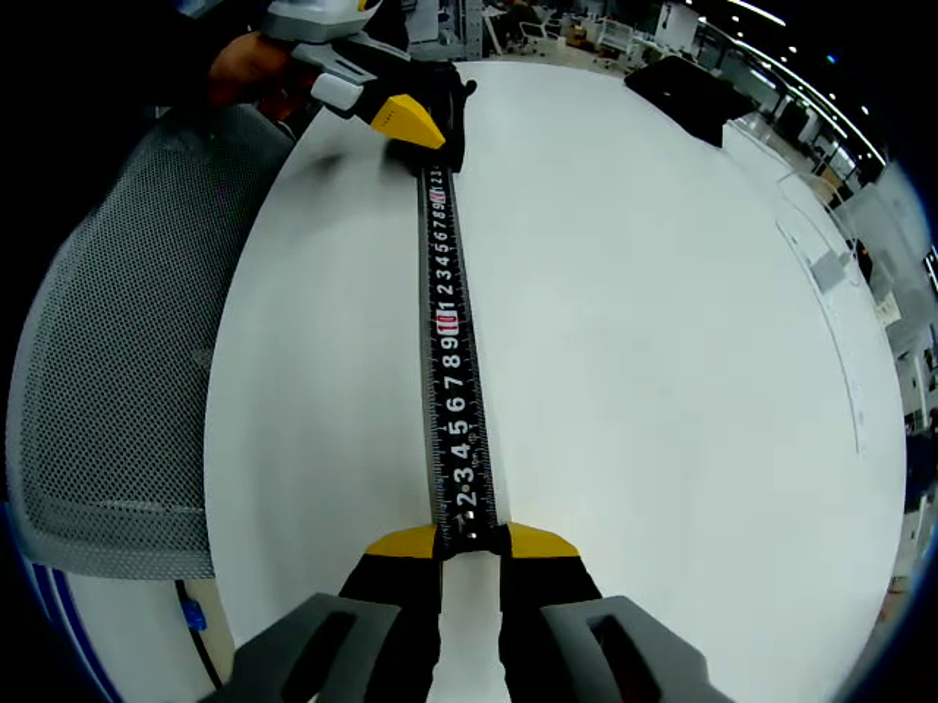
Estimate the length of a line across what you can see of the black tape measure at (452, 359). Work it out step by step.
Real size ≈ 2.3 cm
Edges: (424, 362), (477, 358)
Apparent size = √((477 − 424)² + (362 − 358)²) = 53 px
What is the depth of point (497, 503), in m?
0.126
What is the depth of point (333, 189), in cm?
19.9
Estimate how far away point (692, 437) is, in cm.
13.3
